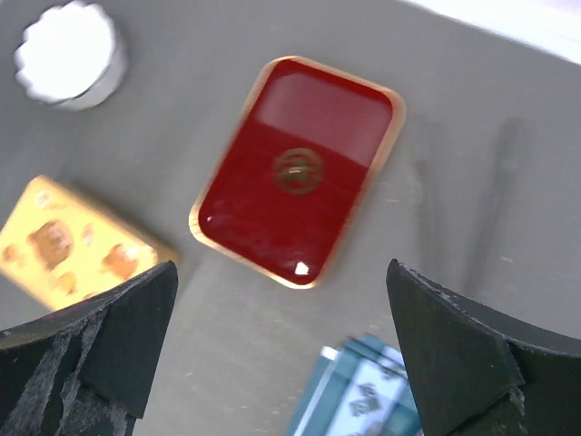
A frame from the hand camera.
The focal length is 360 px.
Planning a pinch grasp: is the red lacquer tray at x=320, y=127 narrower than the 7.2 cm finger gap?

no

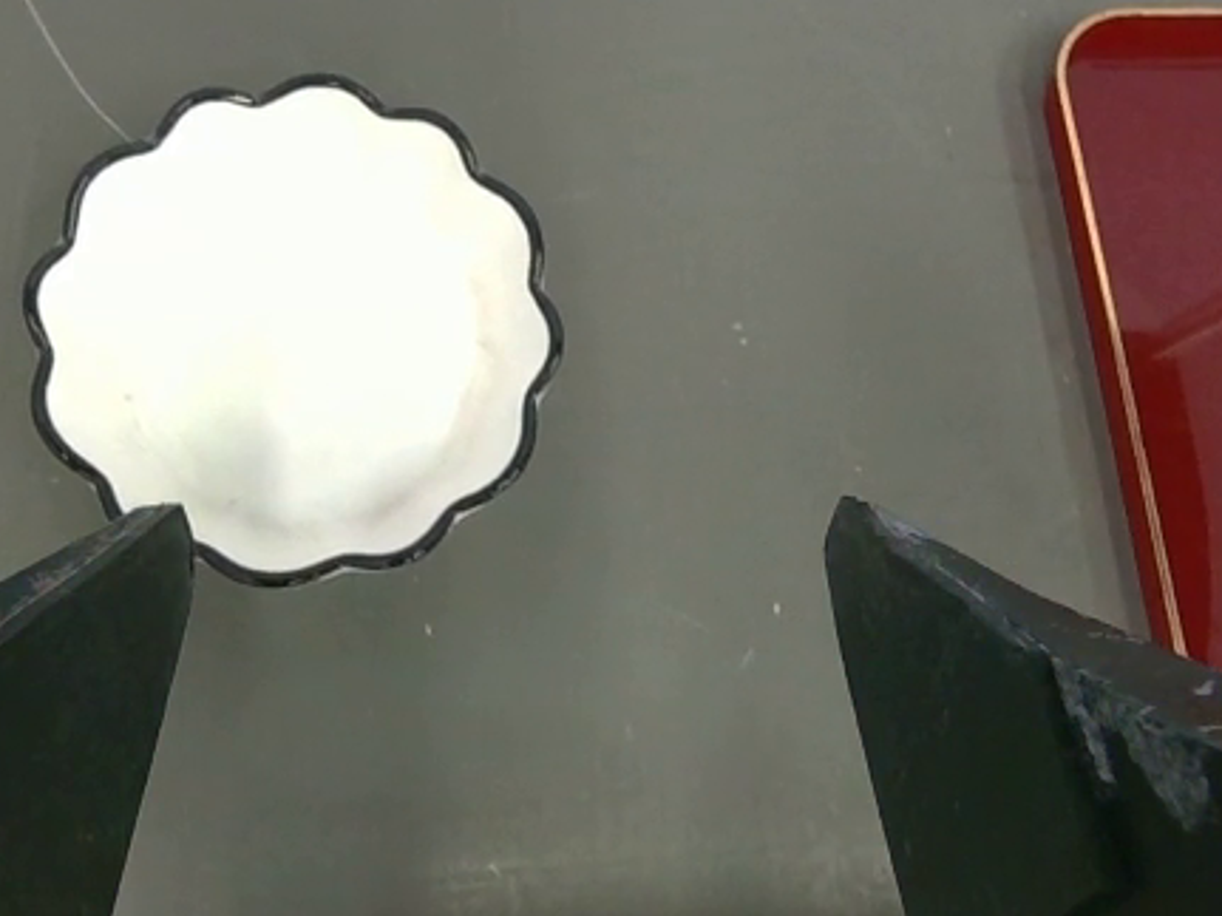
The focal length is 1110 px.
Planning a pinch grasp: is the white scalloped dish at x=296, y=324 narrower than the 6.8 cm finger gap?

no

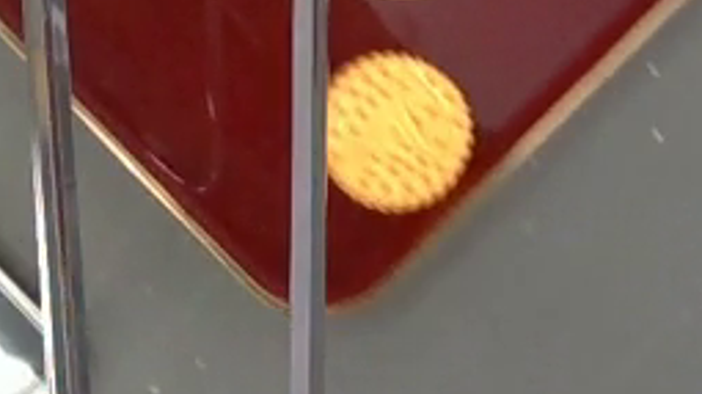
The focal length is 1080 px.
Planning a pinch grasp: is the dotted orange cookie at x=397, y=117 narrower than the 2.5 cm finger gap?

no

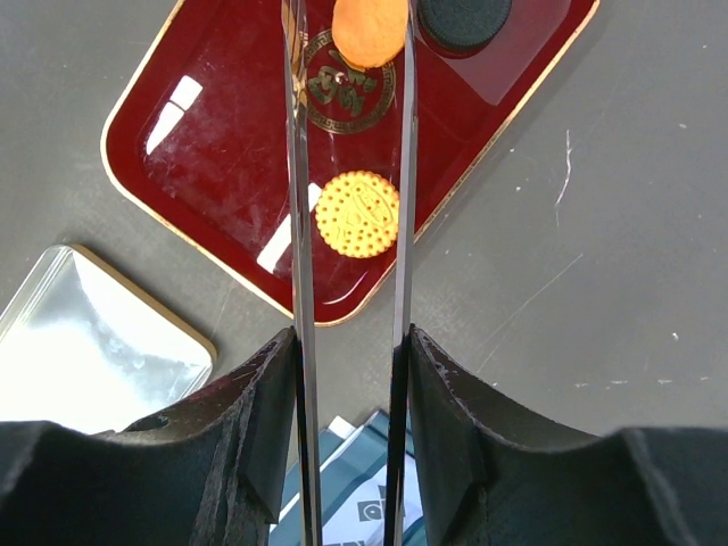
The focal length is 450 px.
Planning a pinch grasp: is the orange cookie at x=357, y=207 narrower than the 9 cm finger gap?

yes

